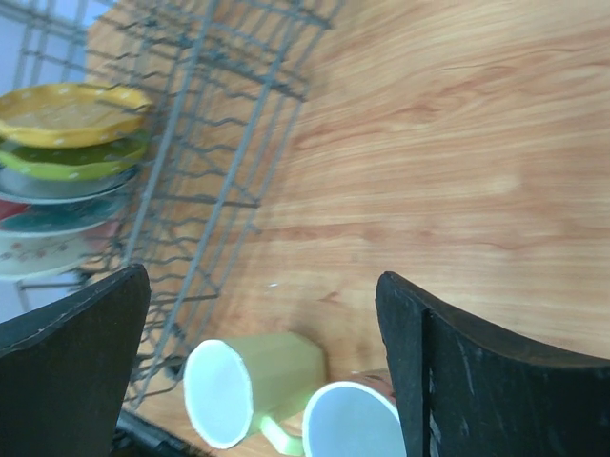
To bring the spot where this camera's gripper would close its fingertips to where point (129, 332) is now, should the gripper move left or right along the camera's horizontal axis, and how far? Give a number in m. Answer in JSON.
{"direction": "left", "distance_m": 0.040}

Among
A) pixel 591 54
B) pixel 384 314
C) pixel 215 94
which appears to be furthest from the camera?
pixel 215 94

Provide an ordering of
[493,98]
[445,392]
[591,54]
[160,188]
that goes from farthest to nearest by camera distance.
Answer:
[160,188] → [493,98] → [591,54] → [445,392]

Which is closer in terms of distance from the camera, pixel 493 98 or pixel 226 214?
pixel 493 98

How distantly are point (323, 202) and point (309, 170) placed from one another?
38mm

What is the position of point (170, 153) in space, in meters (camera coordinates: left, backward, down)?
(0.195, -0.576, -0.108)

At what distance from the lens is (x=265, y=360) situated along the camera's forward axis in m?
0.322

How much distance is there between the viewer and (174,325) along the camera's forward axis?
0.546 metres

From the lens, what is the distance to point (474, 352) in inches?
2.98

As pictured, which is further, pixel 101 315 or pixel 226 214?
pixel 226 214

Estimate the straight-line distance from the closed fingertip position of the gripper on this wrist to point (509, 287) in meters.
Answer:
0.219

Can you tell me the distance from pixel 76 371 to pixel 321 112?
35.7 cm

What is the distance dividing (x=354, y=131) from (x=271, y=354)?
21.3 cm

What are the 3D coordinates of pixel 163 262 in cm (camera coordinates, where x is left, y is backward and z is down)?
(20.4, -57.4, 4.9)

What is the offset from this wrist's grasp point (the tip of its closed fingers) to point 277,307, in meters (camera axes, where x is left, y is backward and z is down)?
(0.013, -0.286, 0.067)

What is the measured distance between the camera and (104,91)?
22.33 inches

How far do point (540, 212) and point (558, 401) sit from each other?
0.268 meters

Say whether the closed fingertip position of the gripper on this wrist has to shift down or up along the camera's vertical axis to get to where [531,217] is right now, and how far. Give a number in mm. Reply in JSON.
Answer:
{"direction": "up", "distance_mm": 25}

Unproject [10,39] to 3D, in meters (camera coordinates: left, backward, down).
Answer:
(0.560, -0.730, -0.360)

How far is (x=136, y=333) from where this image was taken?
0.134 metres

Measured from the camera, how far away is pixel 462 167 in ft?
1.055

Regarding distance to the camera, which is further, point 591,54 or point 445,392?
point 591,54

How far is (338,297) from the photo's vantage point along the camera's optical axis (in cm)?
38.6

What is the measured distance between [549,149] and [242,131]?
31.7 centimetres

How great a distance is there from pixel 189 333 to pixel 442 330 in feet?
1.615

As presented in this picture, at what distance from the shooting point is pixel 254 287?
45.7 centimetres

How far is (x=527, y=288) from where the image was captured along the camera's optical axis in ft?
0.952
